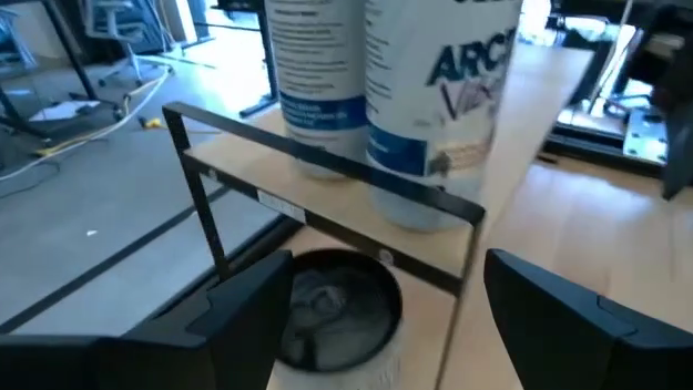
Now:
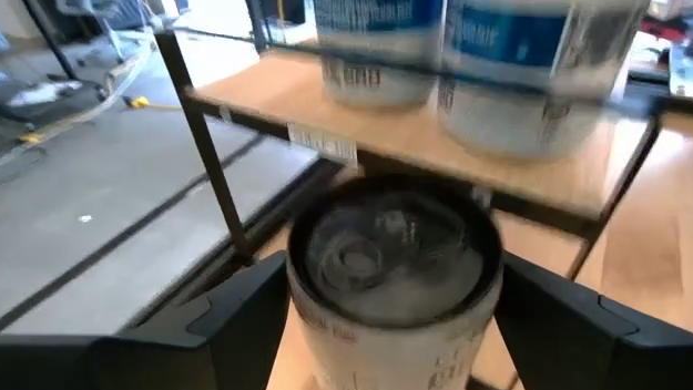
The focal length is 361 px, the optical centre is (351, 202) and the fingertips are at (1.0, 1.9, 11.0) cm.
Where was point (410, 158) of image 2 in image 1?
[342, 225]
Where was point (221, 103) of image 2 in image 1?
[210, 166]
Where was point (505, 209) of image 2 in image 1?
[402, 268]
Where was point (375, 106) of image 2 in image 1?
[327, 177]
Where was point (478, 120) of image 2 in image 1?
[388, 204]
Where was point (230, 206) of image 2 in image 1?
[215, 240]
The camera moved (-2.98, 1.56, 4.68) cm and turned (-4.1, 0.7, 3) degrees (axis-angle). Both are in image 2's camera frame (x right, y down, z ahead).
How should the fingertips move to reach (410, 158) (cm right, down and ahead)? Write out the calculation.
Same point in image 1: (342, 225)
Lens distortion: small
With the camera's turn undone = (342, 225) rotated by (4.1, -0.7, -3) degrees = (338, 200)
Disparity in x = 338 - 410 = -72 px
Pixels from centre = 338 - 351 = -13 px
Depth = (focal length * move right - pixels from centre * move ahead) / disparity = (361 * (-2.98) - (-13) * 4.68) / (-72) = (-1075.78 - (-60.84)) / (-72) = -1014.94 / (-72) = 14.1 cm
Right of the camera = (x - centre x) * depth / focal length = (410 - 351) * 14.1 / 361 = 2.3 cm
Down from the camera = (y - centre y) * depth / focal length = (158 - 202) * 14.1 / 361 = -1.7 cm
From the fingertips = (right, down, depth) - fingertips = (2.3, -1.7, 14.1) - (1.0, 1.9, 11.0) = (1.3, -3.6, 3.1) cm
Is that point where the fingertips would close? no
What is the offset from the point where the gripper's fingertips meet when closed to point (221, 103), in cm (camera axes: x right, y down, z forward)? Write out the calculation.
Same point in image 1: (210, 166)
Lens distortion: small
With the camera's turn undone = (210, 166) rotated by (4.1, -0.7, -3) degrees = (201, 147)
Disparity in y = 147 - 103 = 44 px
Pixels from centre = 147 - 202 = -55 px
Depth = (focal length * move down - pixels from centre * move ahead) / disparity = (361 * 1.56 - (-55) * 4.68) / 44 = (563.16 - (-257.4)) / 44 = 820.56 / 44 = 18.6 cm
Right of the camera = (x - centre x) * depth / focal length = (221 - 351) * 18.6 / 361 = -6.7 cm
Down from the camera = (y - centre y) * depth / focal length = (103 - 202) * 18.6 / 361 = -5.1 cm
From the fingertips = (right, down, depth) - fingertips = (-6.7, -5.1, 18.6) - (1.0, 1.9, 11.0) = (-7.7, -7.0, 7.6) cm
Is that point where the fingertips would close? no
